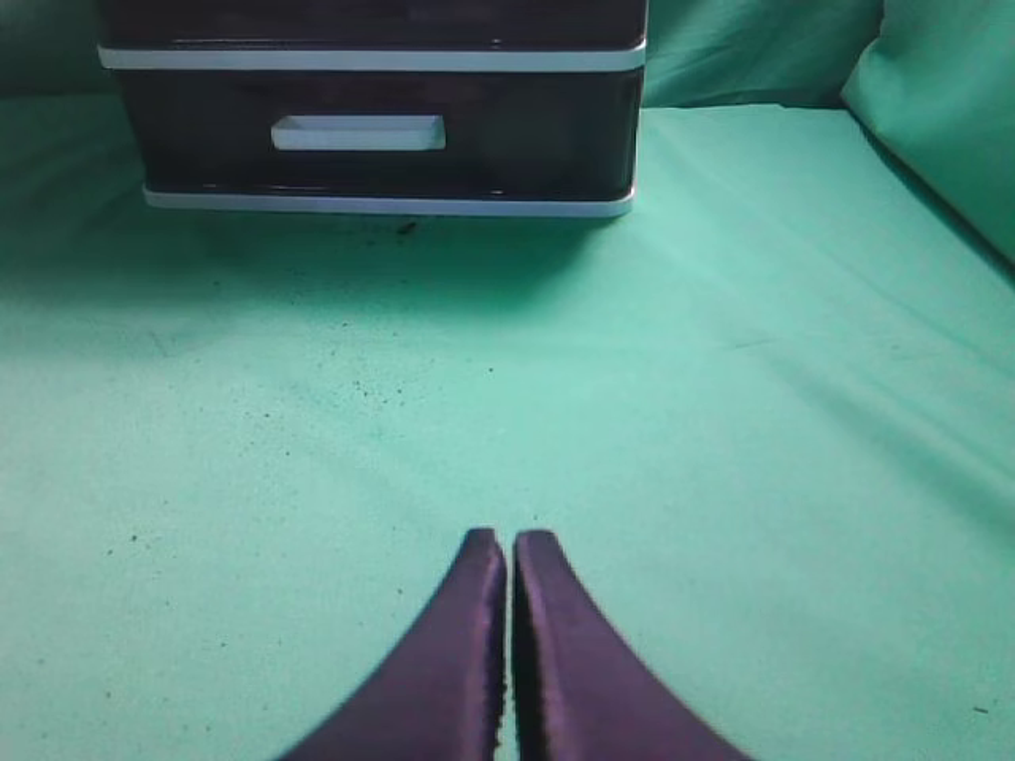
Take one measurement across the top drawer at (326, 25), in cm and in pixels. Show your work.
Actual size: about 31.3 cm
Endpoints: (103, 25), (644, 25)
Size in pixels = 644 - 103 = 541 px
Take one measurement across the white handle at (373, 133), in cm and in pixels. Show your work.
Actual size: about 10.0 cm
Endpoints: (271, 133), (444, 133)
Size in pixels = 444 - 271 = 173 px
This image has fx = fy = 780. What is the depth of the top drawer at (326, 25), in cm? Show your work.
Depth = focal length * actual size / size in pixels = 780 * 31.3 / 541 = 45.1 cm
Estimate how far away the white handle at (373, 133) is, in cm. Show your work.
Depth = focal length * actual size / size in pixels = 780 * 10.0 / 173 = 45.1 cm
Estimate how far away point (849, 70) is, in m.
0.61
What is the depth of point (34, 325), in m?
0.41
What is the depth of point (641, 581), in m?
0.26
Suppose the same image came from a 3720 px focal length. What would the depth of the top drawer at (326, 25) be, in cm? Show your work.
Depth = focal length * actual size / size in pixels = 3720 * 31.3 / 541 = 215.2 cm
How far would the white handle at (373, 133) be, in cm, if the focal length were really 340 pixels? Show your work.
Depth = focal length * actual size / size in pixels = 340 * 10.0 / 173 = 19.7 cm
